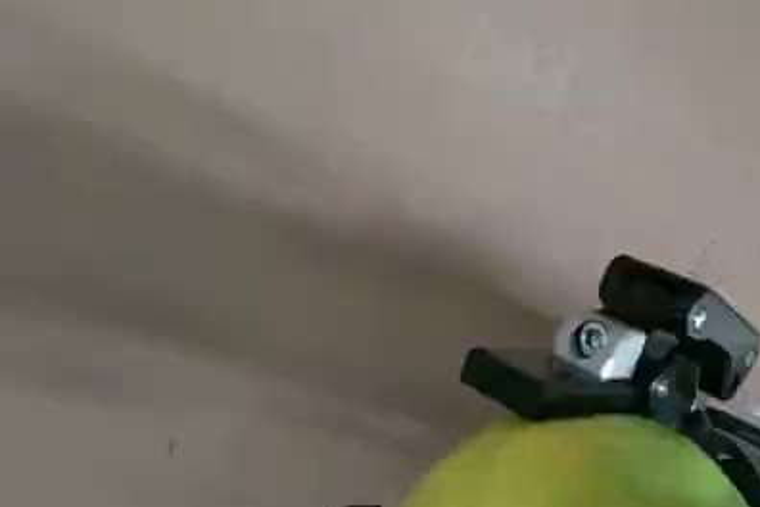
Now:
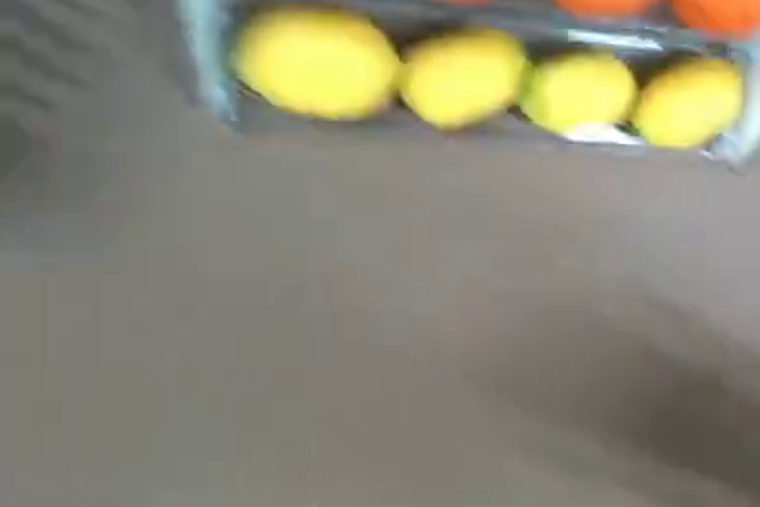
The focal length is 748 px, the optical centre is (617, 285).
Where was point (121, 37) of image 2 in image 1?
out of view
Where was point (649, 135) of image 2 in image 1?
out of view
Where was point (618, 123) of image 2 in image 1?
out of view
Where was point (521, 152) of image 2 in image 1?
out of view
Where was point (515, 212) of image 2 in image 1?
out of view
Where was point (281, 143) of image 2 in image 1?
out of view
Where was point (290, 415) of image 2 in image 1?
out of view
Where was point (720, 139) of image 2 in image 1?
out of view
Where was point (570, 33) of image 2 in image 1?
out of view
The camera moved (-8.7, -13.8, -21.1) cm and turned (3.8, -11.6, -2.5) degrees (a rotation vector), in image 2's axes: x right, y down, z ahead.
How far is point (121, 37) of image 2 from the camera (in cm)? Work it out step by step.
In image 1: out of view, so can't triangulate
Depth ≈ 42.5 cm
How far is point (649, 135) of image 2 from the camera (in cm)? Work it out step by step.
In image 1: out of view, so can't triangulate
Depth ≈ 51.0 cm
